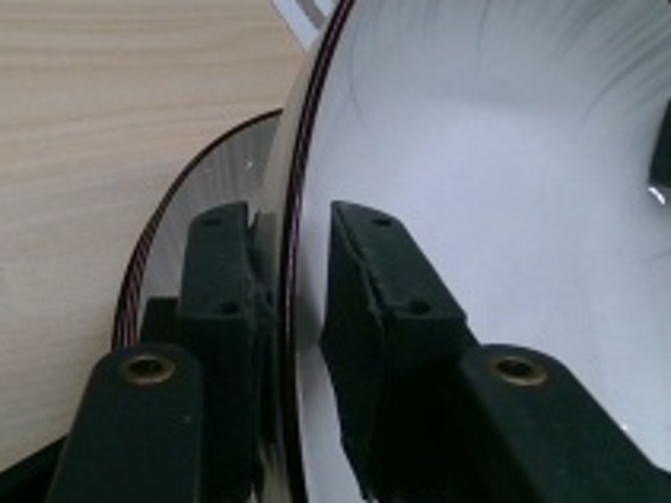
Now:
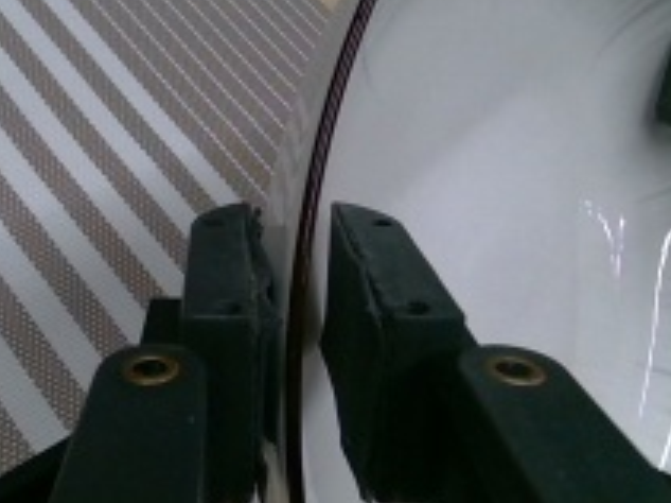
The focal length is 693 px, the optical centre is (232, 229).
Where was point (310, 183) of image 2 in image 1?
moved
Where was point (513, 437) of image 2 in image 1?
on the gripper
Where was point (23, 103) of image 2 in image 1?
out of view
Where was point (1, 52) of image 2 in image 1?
out of view
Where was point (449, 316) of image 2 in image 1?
on the gripper
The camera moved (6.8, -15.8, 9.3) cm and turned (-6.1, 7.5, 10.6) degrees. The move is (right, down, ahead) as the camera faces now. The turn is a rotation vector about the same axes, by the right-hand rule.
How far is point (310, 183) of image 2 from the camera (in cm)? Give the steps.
In image 1: it moved, so can't triangulate
Estimated depth ≈ 9.0 cm
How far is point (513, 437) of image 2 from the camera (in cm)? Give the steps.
In image 1: it moves with the camera, so can't triangulate
Estimated depth ≈ 6.0 cm
